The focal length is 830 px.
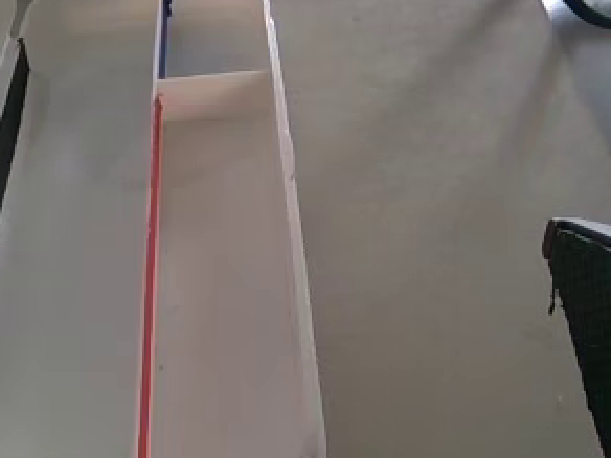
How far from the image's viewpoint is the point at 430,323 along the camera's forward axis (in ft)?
0.752

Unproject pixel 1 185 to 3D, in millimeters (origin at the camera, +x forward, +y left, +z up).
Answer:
(258, 98, 14)

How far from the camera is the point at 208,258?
240 mm

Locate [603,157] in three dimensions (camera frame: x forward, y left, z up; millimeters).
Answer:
(277, -95, 23)

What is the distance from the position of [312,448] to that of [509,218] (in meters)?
0.107

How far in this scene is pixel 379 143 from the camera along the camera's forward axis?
0.910ft

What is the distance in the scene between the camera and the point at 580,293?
3.90 inches

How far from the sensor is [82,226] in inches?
9.75

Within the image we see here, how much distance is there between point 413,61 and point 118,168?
0.380 ft

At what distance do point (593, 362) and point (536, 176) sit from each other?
18.0 cm

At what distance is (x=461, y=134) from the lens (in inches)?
11.04

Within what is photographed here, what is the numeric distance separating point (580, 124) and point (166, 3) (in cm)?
15.5

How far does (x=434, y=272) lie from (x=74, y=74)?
0.152 m

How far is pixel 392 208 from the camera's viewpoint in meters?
0.258

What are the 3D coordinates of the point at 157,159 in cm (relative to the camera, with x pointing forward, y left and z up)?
(26.5, 4.8, 2.3)

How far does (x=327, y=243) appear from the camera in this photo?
0.814 ft

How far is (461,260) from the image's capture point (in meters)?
0.246

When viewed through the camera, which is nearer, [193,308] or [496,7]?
[193,308]

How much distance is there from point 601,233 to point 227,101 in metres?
0.197
